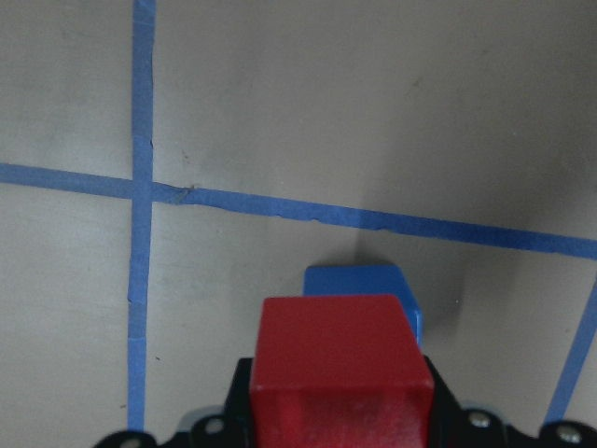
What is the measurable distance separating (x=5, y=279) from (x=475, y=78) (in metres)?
0.26

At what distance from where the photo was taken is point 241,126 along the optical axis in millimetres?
205

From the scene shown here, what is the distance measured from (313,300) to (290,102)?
95mm

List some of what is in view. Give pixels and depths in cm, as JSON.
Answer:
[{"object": "blue block", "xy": [359, 283], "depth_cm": 20.3}, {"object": "red block", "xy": [340, 369], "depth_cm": 12.2}]

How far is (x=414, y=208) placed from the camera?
0.21m

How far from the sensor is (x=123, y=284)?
231 mm

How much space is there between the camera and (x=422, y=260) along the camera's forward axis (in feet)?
0.73

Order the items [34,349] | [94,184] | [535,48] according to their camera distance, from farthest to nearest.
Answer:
[34,349], [94,184], [535,48]

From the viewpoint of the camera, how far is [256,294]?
23.0 cm

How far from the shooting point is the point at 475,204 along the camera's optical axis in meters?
0.21

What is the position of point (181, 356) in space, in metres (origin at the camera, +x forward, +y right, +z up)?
(0.242, -0.066, -0.074)

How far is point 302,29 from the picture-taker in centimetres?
19.2

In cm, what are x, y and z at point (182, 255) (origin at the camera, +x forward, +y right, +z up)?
(22.5, -6.1, -1.6)

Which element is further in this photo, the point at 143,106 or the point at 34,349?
the point at 34,349

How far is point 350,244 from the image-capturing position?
0.22m

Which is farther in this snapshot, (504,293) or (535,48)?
(504,293)

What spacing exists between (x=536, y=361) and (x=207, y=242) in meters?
0.19

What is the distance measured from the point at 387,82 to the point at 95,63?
0.13 m
